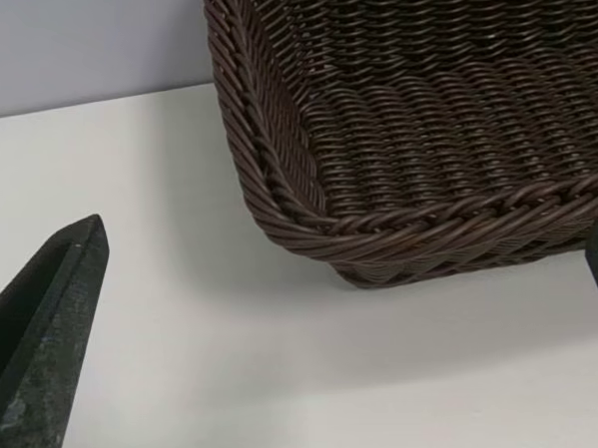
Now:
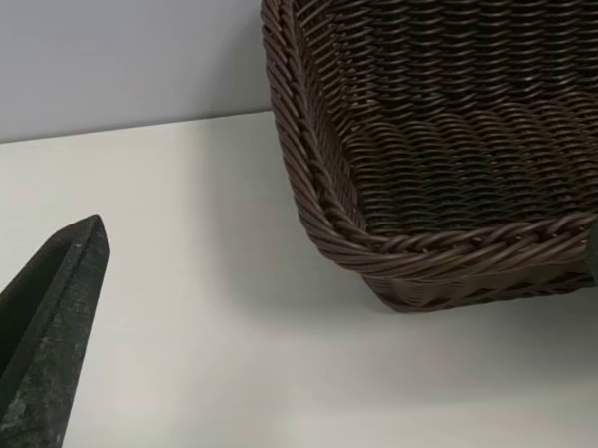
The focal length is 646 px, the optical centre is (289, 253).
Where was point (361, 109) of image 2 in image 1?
[319, 75]
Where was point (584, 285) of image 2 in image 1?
[552, 252]
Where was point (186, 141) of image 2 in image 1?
[137, 116]
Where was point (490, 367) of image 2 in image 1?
[457, 342]
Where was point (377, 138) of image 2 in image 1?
[337, 105]
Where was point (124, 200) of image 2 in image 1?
[80, 182]
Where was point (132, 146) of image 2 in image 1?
[82, 124]
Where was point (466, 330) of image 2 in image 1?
[432, 304]
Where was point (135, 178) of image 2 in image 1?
[86, 158]
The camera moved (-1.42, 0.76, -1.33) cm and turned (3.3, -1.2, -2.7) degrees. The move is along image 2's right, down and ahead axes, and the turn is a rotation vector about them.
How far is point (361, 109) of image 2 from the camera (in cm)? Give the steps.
Match in image 1: (319, 75)
Lens distortion: small
With the camera's turn undone = (319, 75) rotated by (-3.3, 1.2, 2.7) degrees = (339, 116)
Disparity in x = 339 - 361 = -22 px
Pixels from centre = 339 - 289 = 50 px
Depth = (focal length * move right - pixels from centre * move ahead) / disparity = (646 * (-1.42) - 50 * (-1.33)) / (-22) = (-917.32 - (-66.5)) / (-22) = -850.82 / (-22) = 38.7 cm
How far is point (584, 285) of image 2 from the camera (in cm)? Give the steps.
Match in image 1: (552, 252)
Lens distortion: small
With the camera's turn undone = (552, 252) rotated by (-3.3, 1.2, 2.7) degrees = (567, 302)
Disparity in x = 567 - 584 = -17 px
Pixels from centre = 567 - 289 = 278 px
Depth = (focal length * move right - pixels from centre * move ahead) / disparity = (646 * (-1.42) - 278 * (-1.33)) / (-17) = (-917.32 - (-369.74)) / (-17) = -547.58 / (-17) = 32.2 cm
